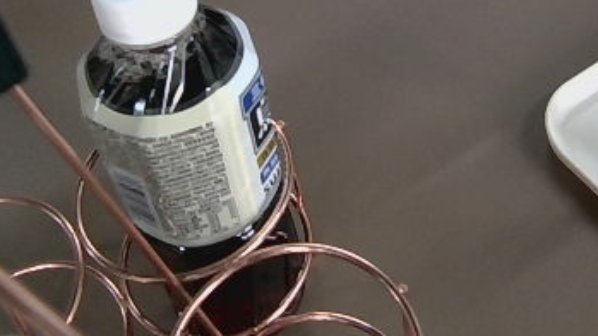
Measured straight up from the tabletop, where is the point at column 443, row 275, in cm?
0.0
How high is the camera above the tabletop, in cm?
37.1
